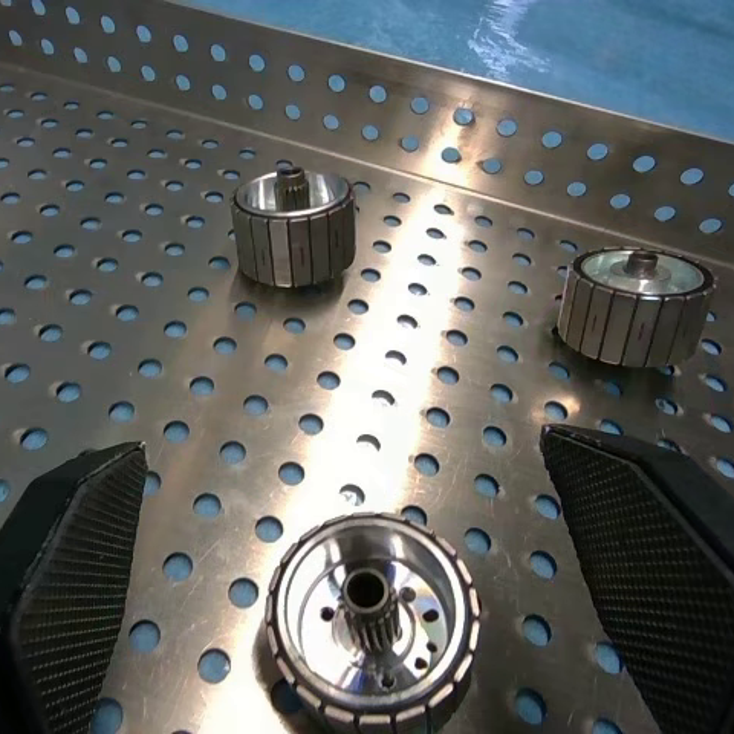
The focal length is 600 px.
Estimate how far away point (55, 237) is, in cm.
20.0
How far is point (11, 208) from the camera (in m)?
0.21
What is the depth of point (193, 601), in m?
0.13
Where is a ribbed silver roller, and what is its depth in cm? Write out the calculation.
Position in the image: (633, 305)
Edge pixels: (624, 364), (646, 252)
Apparent size = √((646 − 624)² + (364 − 252)²) = 114 px
Physical size ≈ 3.0 cm
Depth = focal length × physical size ÷ apparent size = 600 × 3.0 ÷ 114 = 15.8 cm
